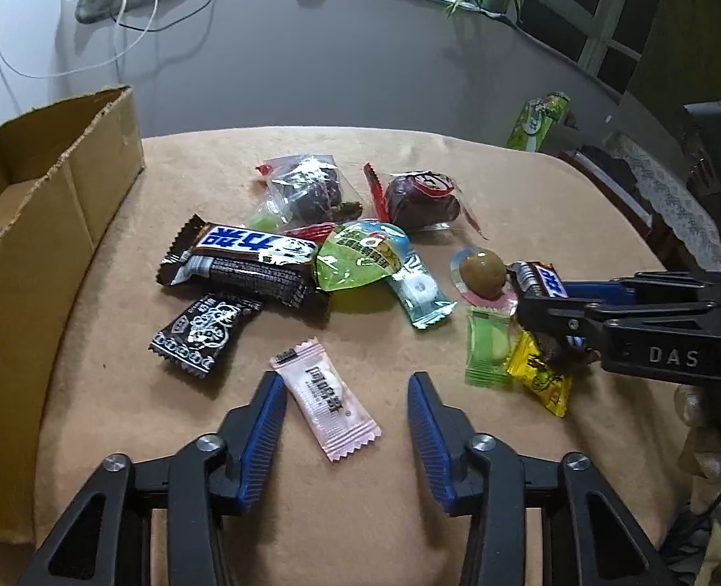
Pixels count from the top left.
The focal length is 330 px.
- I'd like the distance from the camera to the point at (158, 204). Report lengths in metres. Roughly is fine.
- Looking through the camera, the point at (158, 204) is about 0.17 metres away.
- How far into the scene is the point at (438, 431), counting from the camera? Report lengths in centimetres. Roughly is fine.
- The point at (438, 431) is at a depth of 8 centimetres.
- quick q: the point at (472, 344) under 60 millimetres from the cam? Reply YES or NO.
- NO
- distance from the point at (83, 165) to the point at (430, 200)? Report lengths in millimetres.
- The estimated distance from the point at (430, 200) to the point at (83, 165) is 185 millimetres.
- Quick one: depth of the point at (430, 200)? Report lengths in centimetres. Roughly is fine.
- The point at (430, 200) is at a depth of 18 centimetres.
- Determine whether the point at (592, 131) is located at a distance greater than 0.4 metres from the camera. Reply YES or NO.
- YES
